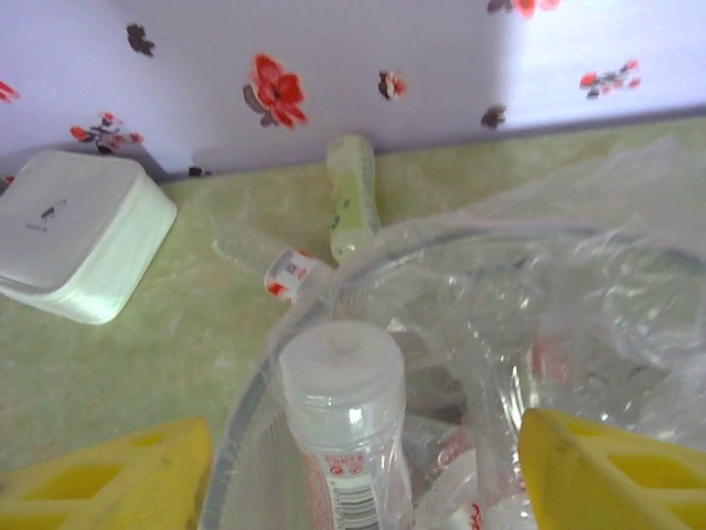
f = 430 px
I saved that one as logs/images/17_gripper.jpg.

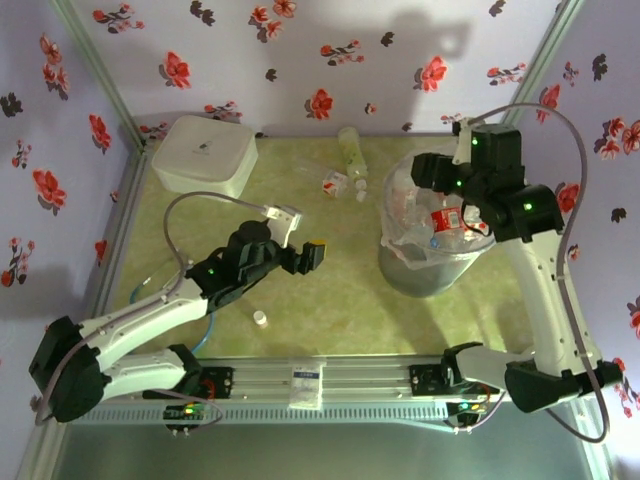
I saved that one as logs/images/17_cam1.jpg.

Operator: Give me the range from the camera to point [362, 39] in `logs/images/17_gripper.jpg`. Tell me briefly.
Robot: That's 0.502 m.
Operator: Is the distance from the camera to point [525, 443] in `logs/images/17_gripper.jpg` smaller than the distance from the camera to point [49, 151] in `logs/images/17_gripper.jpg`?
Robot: yes
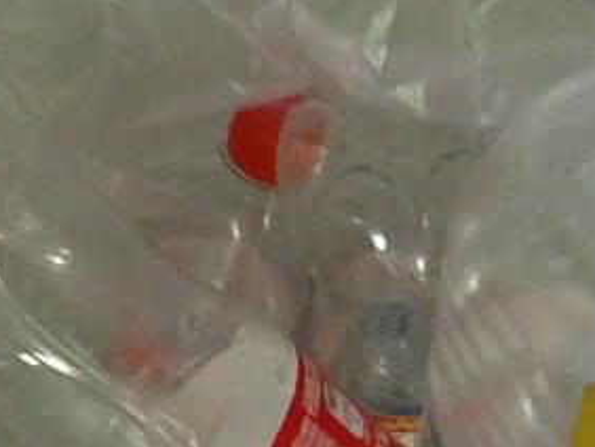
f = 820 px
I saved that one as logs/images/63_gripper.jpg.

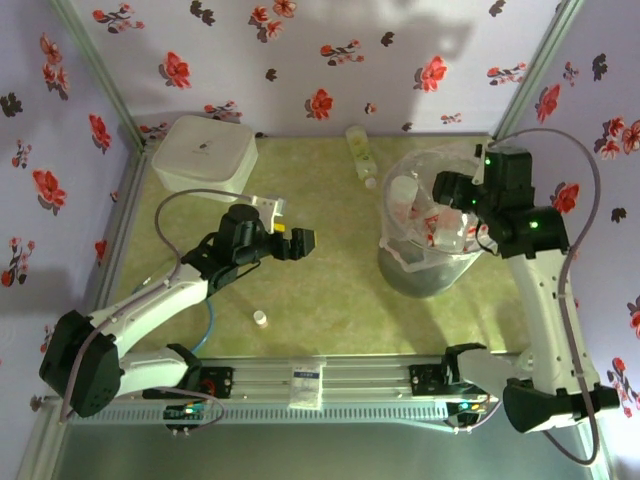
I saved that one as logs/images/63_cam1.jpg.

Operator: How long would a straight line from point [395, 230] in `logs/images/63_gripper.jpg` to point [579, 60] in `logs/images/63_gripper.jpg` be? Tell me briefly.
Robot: approx 0.061 m
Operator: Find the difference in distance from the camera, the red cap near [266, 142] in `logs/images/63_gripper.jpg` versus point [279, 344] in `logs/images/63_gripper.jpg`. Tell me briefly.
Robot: By about 0.038 m.
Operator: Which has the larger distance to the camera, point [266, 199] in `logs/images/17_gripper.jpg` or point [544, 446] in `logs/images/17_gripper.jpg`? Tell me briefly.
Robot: point [266, 199] in `logs/images/17_gripper.jpg`
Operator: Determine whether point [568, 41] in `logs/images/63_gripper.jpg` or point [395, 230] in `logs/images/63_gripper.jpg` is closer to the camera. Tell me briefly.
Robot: Point [568, 41] in `logs/images/63_gripper.jpg` is closer to the camera.
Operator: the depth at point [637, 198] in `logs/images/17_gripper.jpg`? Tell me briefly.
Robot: Around 0.187 m.
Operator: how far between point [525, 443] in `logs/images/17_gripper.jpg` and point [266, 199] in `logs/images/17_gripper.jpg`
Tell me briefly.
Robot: About 0.595 m apart.
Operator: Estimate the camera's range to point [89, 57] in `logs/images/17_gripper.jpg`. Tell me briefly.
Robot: Depth: 0.554 m.
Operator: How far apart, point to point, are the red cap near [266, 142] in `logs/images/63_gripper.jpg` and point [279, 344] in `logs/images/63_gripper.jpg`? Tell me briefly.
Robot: Approximately 0.063 m.
